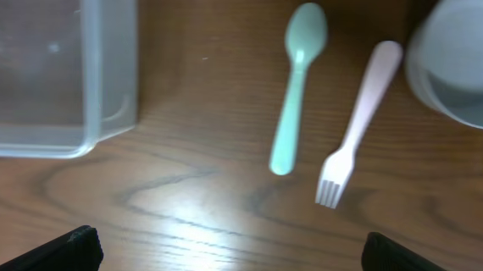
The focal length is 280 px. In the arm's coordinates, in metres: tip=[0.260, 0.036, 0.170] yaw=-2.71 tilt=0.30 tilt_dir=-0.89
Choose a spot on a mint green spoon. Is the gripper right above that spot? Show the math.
Mint green spoon: pixel (308, 25)
Where the gripper would land: (242, 162)
Error right in the image ≈ 0.058 m
Error up in the image ≈ 0.125 m
Image right, in the arm's axes = (cos(yaw), sin(yaw)) = (cos(-2.71), sin(-2.71)) = (-0.908, -0.418)
Image up, in the arm's axes = (-sin(yaw), cos(yaw)) = (0.418, -0.908)
Move = error right * image right + error up * image up = 0.058 * (-0.908, -0.418) + 0.125 * (0.418, -0.908) = (0.000, -0.138) m
New position = tip + move = (0.260, 0.036) + (0.000, -0.138) = (0.260, -0.102) m
Distance to move = sqrt(0.000^2 + (-0.138)^2) = 0.138 m
Lined up (within 0.02 m)? 0.138 >= 0.02, so no
